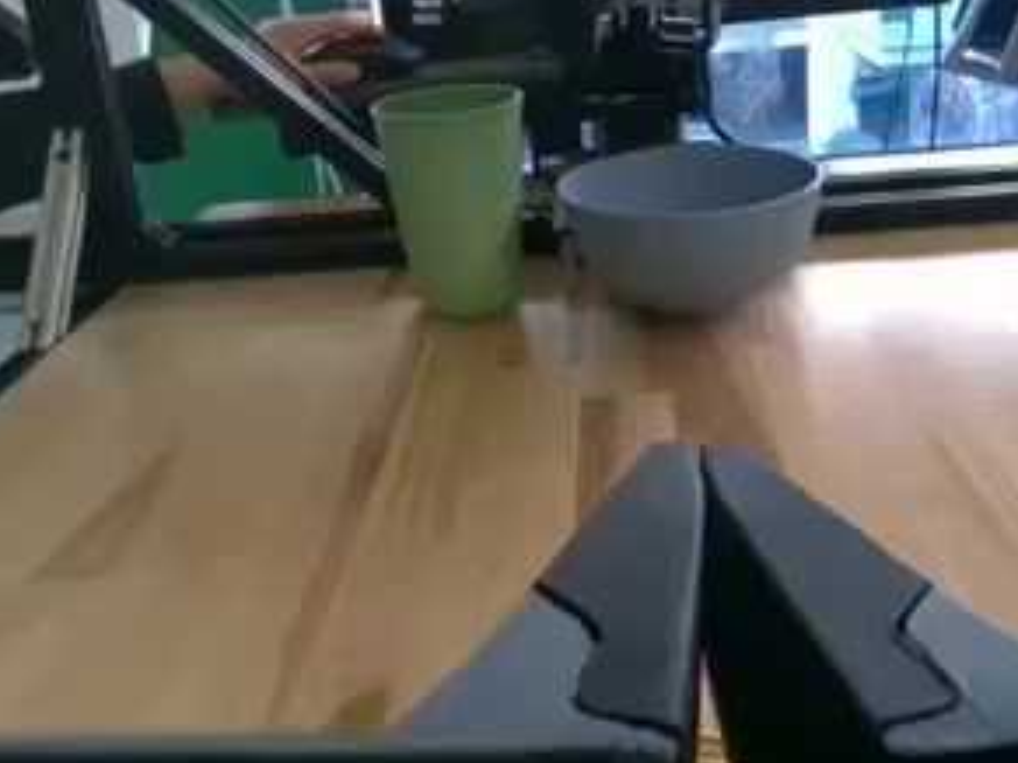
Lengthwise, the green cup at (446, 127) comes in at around 14 centimeters.
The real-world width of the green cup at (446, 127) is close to 7 centimeters.
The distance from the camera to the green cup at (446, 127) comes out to 62 centimeters.
